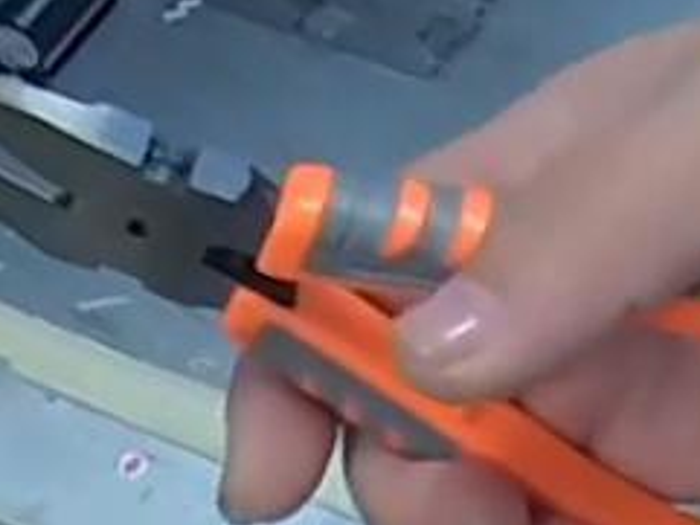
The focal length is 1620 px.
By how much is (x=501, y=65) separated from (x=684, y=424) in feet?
0.57

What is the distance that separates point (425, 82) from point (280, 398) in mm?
188

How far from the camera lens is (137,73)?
0.42 metres

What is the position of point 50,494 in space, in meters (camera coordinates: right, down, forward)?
(-0.056, 0.044, 0.314)

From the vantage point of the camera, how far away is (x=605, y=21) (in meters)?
0.42

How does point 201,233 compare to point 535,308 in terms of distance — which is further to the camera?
point 201,233

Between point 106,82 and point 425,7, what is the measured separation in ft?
0.28

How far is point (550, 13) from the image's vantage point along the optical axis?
1.388ft

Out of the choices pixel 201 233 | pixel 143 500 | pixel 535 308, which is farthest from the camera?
pixel 143 500

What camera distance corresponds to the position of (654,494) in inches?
10.15

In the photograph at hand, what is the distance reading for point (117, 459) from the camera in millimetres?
320

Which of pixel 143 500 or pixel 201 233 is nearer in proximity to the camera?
pixel 201 233

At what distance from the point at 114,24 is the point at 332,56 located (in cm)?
6.2

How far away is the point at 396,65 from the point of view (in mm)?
416

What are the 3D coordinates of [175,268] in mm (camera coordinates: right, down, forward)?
(-23, 1, 222)

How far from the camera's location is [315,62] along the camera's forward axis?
1.351 feet

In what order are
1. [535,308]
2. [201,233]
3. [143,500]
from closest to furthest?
1. [535,308]
2. [201,233]
3. [143,500]

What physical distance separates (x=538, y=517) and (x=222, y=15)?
8.93 inches

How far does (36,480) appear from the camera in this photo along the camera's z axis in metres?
0.32

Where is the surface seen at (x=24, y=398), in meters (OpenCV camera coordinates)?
(-0.064, 0.027, 0.331)

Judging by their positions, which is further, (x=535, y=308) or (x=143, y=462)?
(x=143, y=462)

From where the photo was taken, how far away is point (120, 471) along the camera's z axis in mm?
317

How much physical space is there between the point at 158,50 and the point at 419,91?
0.07m
